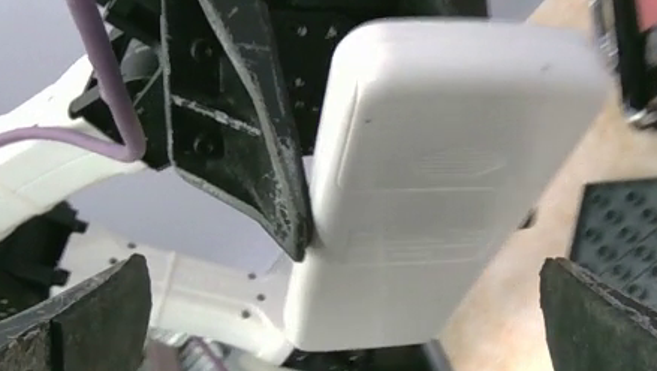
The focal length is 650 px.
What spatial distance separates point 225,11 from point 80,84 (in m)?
0.214

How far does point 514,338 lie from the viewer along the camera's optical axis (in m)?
0.558

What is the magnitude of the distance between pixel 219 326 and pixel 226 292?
28mm

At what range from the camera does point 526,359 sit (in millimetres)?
537

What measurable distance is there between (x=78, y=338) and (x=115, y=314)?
1.7 cm

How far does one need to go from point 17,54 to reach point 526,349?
592 mm

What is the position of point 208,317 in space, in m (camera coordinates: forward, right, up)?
(0.525, -0.096, -0.106)

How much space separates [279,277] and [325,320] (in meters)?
0.384

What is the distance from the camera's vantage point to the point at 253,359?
85.8 cm

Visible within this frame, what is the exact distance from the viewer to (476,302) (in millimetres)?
610

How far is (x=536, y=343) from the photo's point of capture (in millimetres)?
539

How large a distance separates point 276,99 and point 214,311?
393 mm

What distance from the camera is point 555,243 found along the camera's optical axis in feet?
1.866

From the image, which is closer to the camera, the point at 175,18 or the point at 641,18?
the point at 175,18

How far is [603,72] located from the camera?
0.118 m

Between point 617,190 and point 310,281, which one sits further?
point 617,190

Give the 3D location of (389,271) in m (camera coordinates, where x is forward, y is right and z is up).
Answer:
(0.164, 0.016, -0.022)

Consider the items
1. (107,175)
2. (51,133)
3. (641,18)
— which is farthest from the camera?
(641,18)

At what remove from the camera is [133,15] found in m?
0.293

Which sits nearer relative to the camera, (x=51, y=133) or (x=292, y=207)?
(x=292, y=207)

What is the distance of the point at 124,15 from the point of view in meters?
0.290

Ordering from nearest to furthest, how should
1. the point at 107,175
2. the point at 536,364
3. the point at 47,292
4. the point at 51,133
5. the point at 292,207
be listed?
the point at 292,207
the point at 51,133
the point at 107,175
the point at 47,292
the point at 536,364

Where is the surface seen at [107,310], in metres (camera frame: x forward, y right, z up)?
(0.124, -0.042, -0.024)
